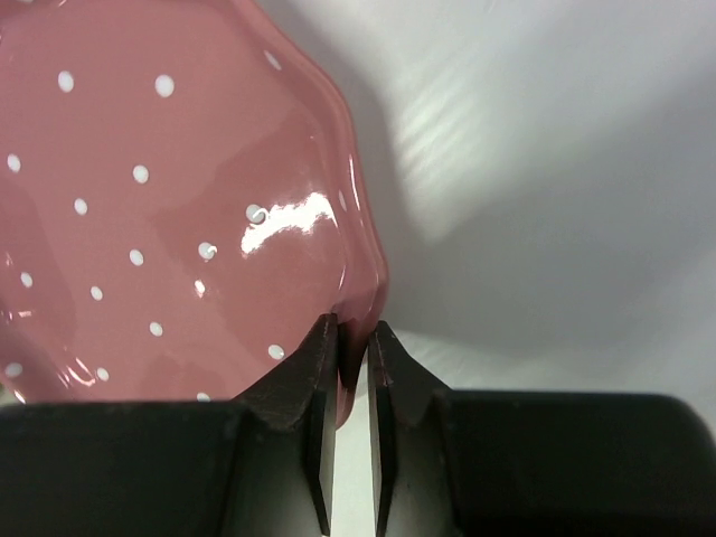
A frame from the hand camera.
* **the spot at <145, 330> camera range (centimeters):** 18.0
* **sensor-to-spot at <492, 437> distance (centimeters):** 3.2
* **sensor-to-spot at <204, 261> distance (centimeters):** 15.9
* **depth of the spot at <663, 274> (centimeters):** 12.1
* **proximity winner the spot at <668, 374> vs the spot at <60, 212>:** spot at <668, 374>
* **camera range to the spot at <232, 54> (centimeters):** 13.4
